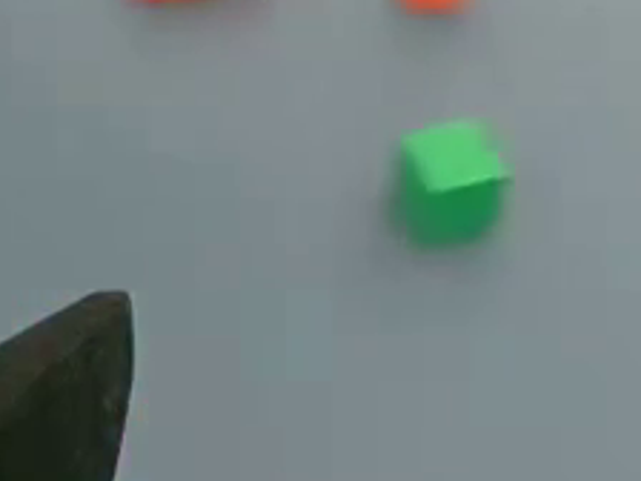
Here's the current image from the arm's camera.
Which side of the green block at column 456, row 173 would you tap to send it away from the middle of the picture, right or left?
left

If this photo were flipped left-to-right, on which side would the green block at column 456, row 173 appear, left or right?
left

